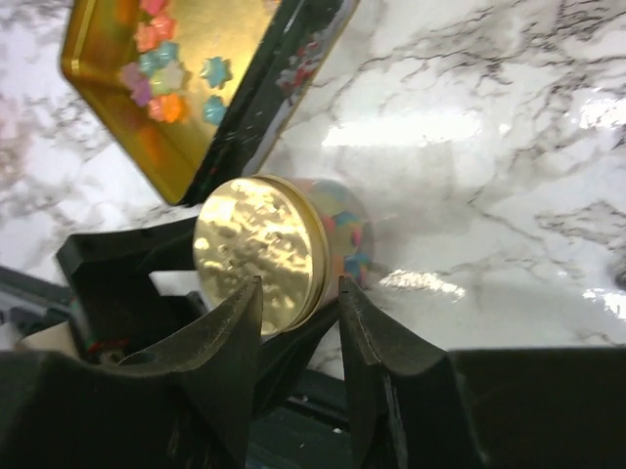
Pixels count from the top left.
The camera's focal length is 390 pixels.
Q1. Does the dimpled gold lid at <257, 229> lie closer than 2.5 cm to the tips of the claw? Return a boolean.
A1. false

